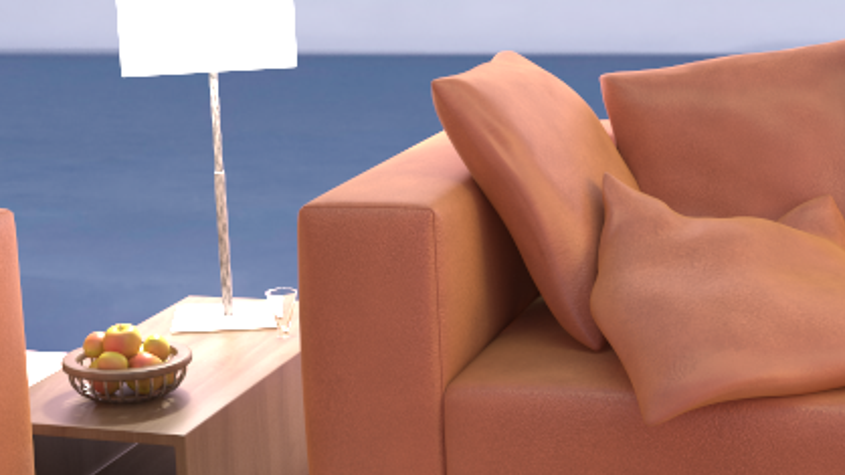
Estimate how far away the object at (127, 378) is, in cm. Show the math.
Edges: (62, 370), (190, 365)
Actual size ≈ 23.0 cm
Apparent size = √((190 − 62)² + (370 − 365)²) = 128 px
Focal length ≈ 1790 px
Distance = focal length × actual size ÷ apparent size = 1790 × 23.0 ÷ 128 = 321.6 cm
